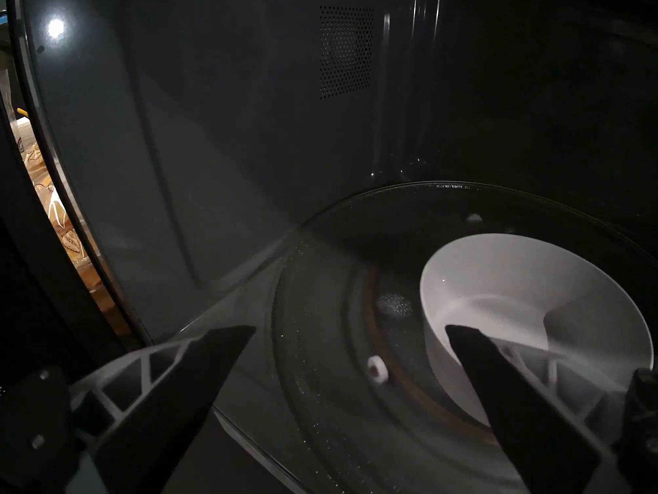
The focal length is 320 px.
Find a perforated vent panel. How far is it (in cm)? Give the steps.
Pixel: (346, 51)
Edge pixels: (346, 7), (346, 92)
Size in the image = 92 - 7 = 85 px
True size: about 6.4 cm
Depth = focal length * true size / size in the image = 320 * 6.4 / 85 = 24.1 cm
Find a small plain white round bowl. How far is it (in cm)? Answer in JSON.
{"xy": [536, 292], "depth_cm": 19.6}
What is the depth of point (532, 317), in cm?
19.6
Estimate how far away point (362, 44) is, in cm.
25.3
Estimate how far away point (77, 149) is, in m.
0.117
